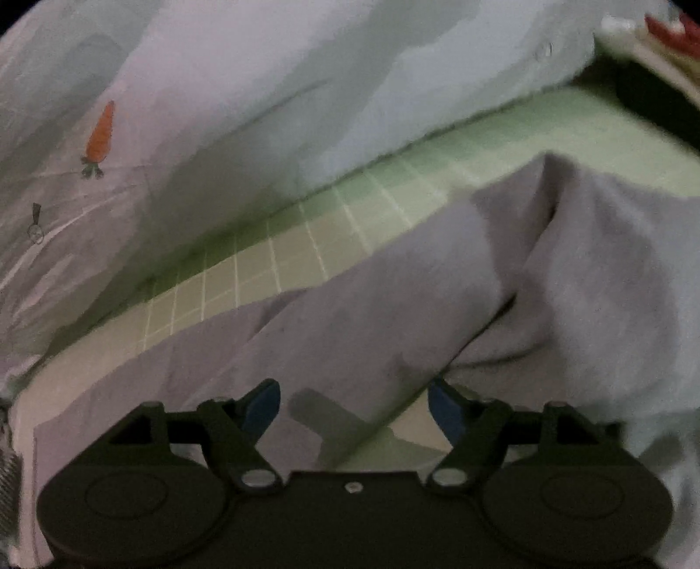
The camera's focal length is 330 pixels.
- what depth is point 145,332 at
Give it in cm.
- 26 cm
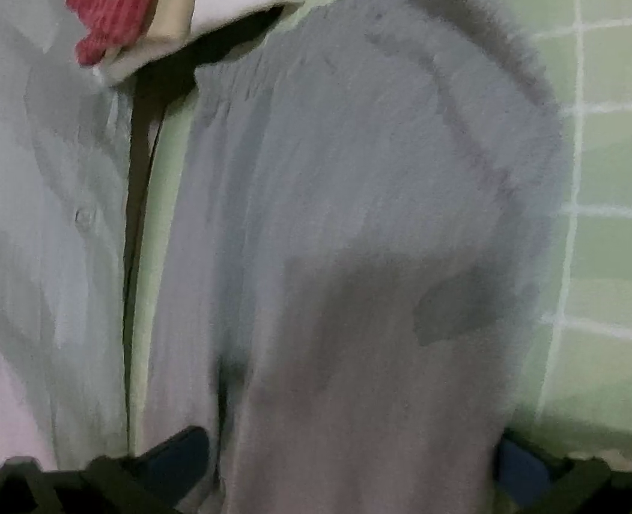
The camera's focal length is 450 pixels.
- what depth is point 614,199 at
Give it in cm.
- 11 cm
